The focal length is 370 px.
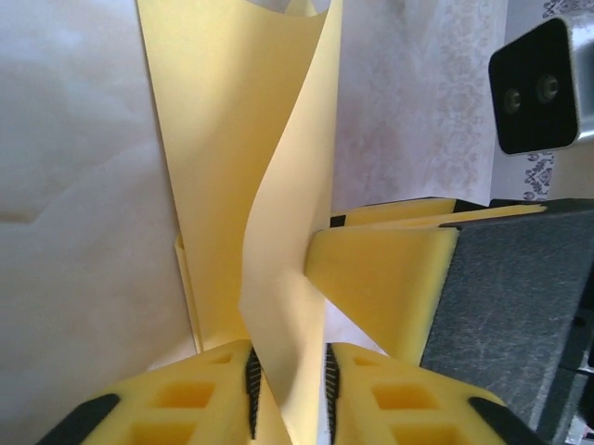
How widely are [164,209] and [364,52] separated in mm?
126

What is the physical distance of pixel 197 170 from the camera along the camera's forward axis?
98mm

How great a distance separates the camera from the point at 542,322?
3.27 inches

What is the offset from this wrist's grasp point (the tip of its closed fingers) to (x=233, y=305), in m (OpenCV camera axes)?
(-0.019, -0.009, 0.020)

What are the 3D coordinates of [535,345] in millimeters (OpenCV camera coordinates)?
(57, 28, 84)

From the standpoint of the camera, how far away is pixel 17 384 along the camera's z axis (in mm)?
69

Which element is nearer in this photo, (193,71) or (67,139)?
(67,139)

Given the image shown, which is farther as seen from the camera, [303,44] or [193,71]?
[303,44]

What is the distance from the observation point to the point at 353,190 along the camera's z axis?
17.2 centimetres

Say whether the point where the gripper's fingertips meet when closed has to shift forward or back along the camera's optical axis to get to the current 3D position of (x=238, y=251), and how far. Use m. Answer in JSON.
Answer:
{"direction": "forward", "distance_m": 0.020}

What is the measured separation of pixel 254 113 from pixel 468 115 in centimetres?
31.3

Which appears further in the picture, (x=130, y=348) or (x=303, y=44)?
(x=303, y=44)

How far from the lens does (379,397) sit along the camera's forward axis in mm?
72

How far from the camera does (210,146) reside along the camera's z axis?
0.10m

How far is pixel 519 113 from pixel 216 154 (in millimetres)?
113

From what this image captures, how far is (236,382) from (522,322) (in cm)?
6.5

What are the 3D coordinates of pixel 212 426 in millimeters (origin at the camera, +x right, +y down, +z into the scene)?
(-12, 31, 56)

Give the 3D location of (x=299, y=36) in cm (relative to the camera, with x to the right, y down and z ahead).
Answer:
(0.3, -6.3, 12.1)

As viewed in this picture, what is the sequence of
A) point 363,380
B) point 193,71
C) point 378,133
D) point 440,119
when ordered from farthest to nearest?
point 440,119
point 378,133
point 193,71
point 363,380

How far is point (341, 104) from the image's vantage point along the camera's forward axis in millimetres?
156

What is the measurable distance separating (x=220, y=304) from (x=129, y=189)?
0.04 meters

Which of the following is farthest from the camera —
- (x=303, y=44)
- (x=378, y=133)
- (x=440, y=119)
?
(x=440, y=119)

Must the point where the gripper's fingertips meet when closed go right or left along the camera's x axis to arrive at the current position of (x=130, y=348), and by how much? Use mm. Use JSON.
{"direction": "left", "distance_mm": 40}

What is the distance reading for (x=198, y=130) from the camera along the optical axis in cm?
9.7

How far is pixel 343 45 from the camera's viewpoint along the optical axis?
0.15 meters

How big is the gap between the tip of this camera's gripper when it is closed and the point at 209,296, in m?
0.03

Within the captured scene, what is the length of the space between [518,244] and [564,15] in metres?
0.08
